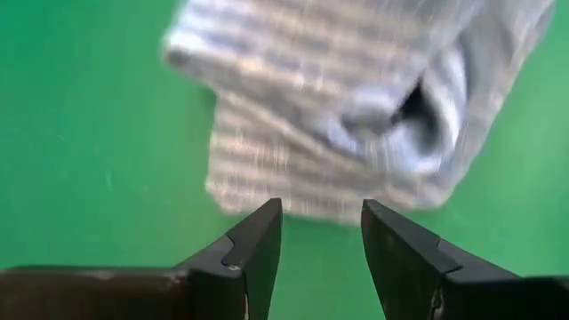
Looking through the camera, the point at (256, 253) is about 6.7 cm away.
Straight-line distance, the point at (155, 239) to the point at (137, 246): 1.5 cm.
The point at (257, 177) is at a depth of 22.1 cm.
